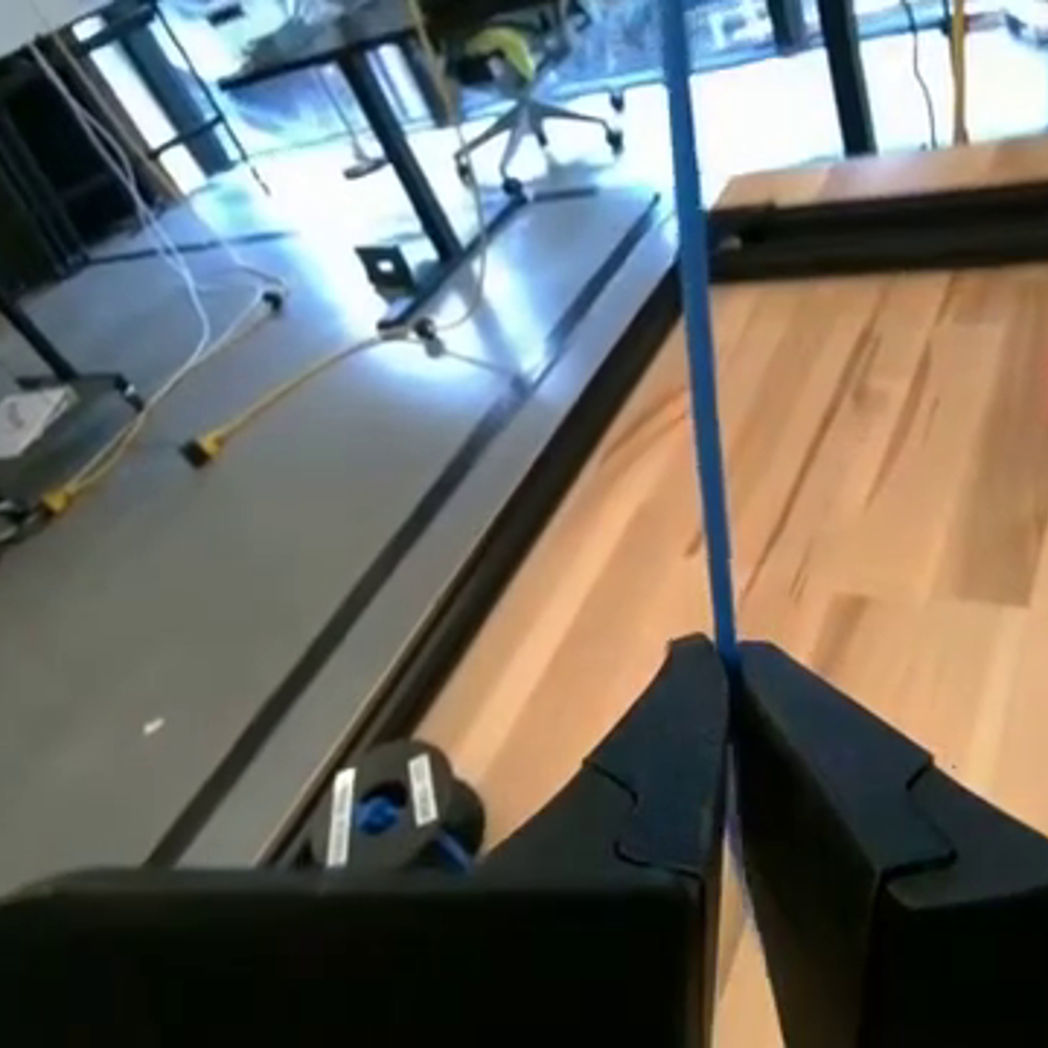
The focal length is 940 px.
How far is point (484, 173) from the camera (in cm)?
345.1
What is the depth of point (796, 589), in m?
0.461
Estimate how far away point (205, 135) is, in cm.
411.8
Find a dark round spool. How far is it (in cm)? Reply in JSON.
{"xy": [397, 845], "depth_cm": 38.9}
